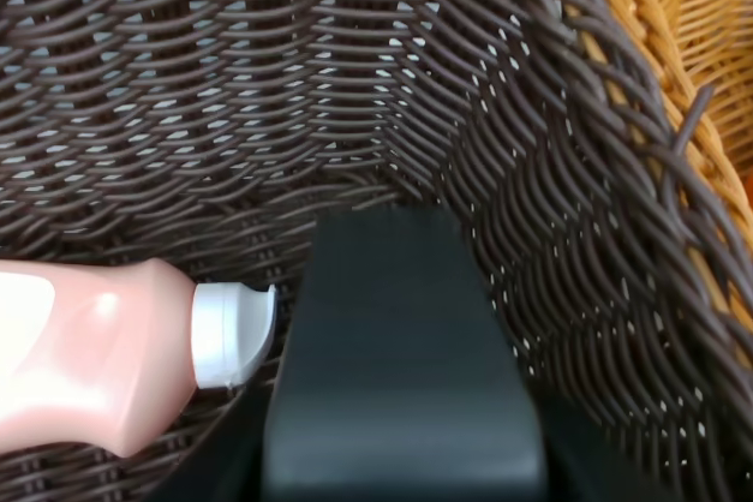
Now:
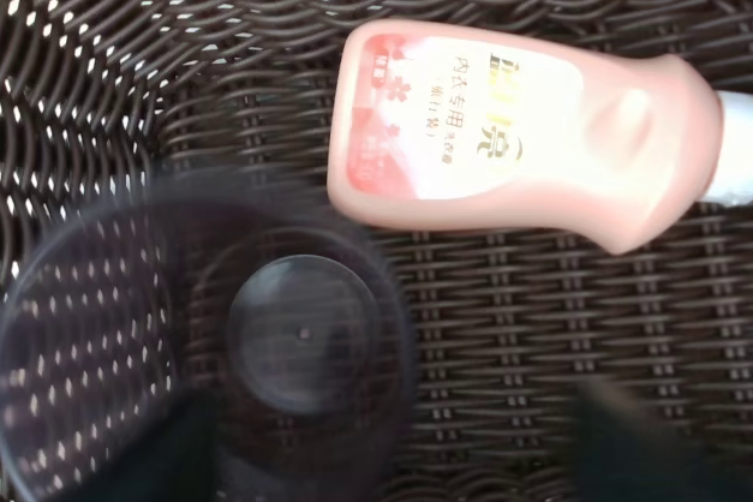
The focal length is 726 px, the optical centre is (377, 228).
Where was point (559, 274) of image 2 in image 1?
[96, 488]
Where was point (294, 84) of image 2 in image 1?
out of view
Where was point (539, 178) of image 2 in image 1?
[10, 397]
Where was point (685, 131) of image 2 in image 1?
[152, 326]
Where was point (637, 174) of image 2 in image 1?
[110, 375]
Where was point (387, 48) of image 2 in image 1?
out of view
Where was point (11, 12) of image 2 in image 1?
out of view
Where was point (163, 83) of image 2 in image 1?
out of view
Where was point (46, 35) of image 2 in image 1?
out of view
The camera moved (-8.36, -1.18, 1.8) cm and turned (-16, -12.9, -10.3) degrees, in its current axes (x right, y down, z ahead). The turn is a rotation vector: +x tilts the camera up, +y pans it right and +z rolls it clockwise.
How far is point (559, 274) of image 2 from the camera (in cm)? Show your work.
Match in image 1: (96, 488)
Lens distortion: small
Without the rotation = (96, 488) rotated by (16, 12.9, 10.3) degrees = (261, 233)
Disparity in x = 261 - 559 = -298 px
Pixels from centre = 261 - 377 = -116 px
Depth = (focal length * move right - pixels from centre * move ahead) / disparity = (726 * (-8.36) - (-116) * 1.8) / (-298) = (-6069.36 - (-208.8)) / (-298) = -5860.56 / (-298) = 19.7 cm
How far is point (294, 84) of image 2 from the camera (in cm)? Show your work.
Match in image 1: out of view, so can't triangulate
Depth by eye: about 21.3 cm
